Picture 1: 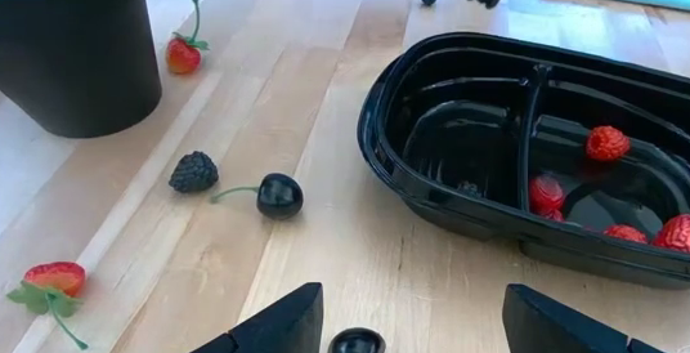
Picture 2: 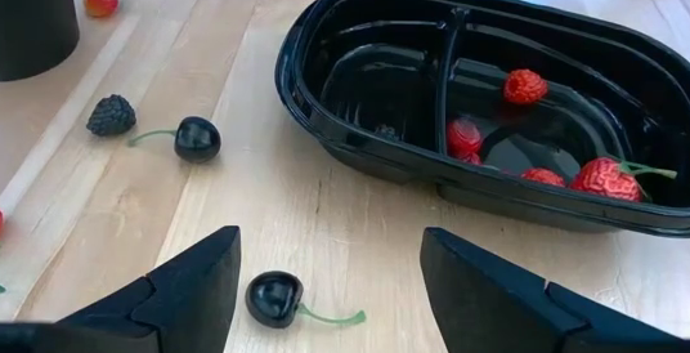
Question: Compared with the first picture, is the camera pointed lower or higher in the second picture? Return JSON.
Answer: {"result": "lower"}

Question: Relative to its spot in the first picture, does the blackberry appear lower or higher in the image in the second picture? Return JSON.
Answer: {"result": "higher"}

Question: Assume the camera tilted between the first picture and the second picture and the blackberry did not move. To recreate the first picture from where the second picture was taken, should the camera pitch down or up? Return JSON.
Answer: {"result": "up"}

